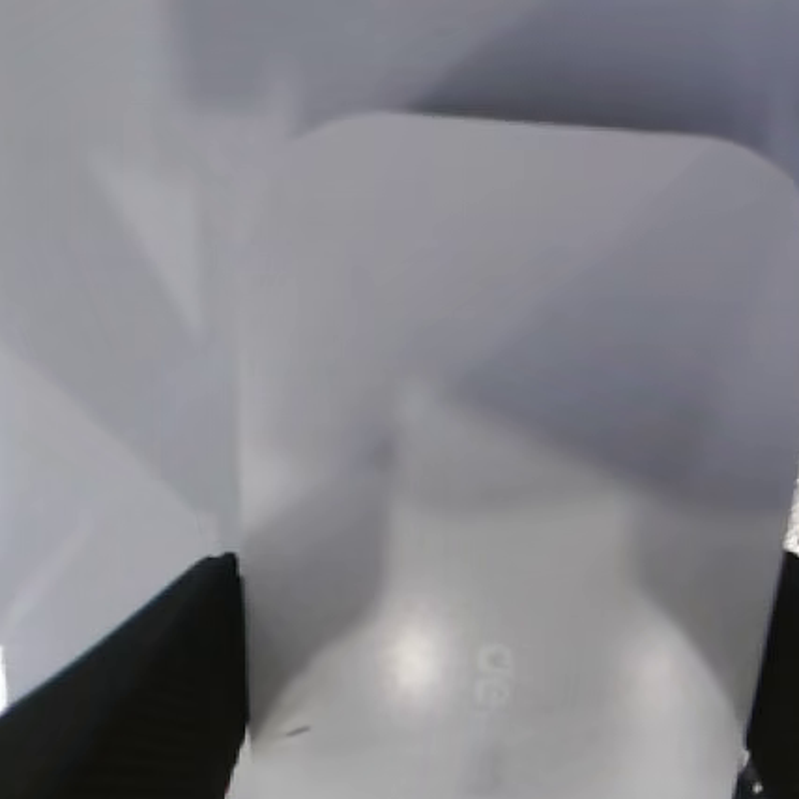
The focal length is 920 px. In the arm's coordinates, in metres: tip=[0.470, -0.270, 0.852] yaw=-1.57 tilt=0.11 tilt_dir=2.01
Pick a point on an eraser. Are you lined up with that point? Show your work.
Eraser: pixel (530, 468)
Spot straight below the gripper: (489, 607)
Offset right in the picture ≈ 0.006 m
Offset up in the picture ≈ 0.027 m
Picture right, in the arm's axes = (cos(yaw), sin(yaw)) = (cos(-1.57), sin(-1.57)) = (0.001, -1.000)
Picture up, in the arm's axes = (-sin(yaw), cos(yaw)) = (1.000, 0.001)
Move = offset right × picture right + offset up × picture up = 0.006 × (0.001, -1.000) + 0.027 × (1.000, 0.001) = (0.027, -0.006) m
Goal = tip + move = (0.470, -0.270) + (0.027, -0.006) = (0.497, -0.276) m
Length of the move = √(0.027² + (-0.006)²) = 0.028 m
Lined up (within 0.02 m)? 0.028 ≥ 0.02, so no
